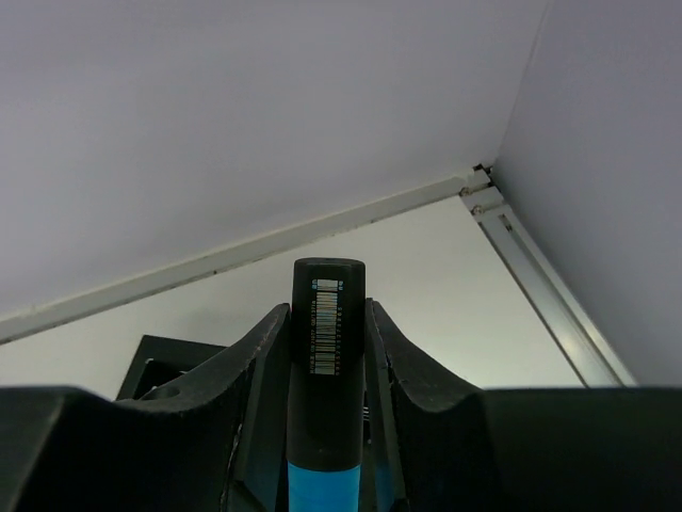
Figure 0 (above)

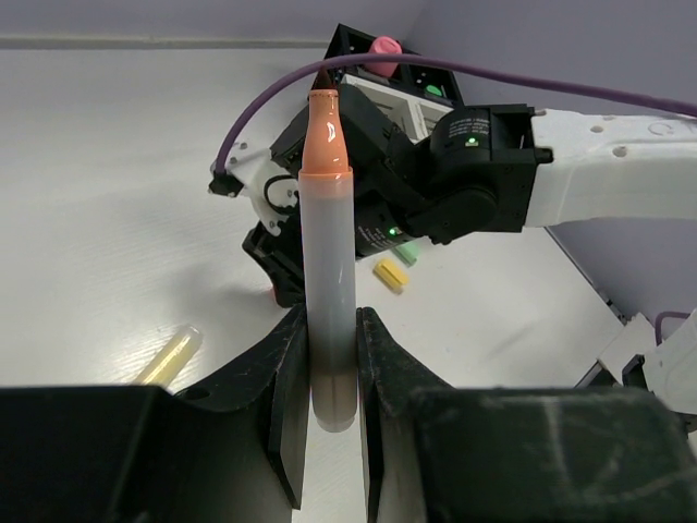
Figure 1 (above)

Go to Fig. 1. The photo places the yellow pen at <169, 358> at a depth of 377 millimeters.
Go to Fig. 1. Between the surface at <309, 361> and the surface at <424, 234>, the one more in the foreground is the surface at <309, 361>.
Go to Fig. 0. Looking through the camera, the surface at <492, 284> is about 418 millimeters away.
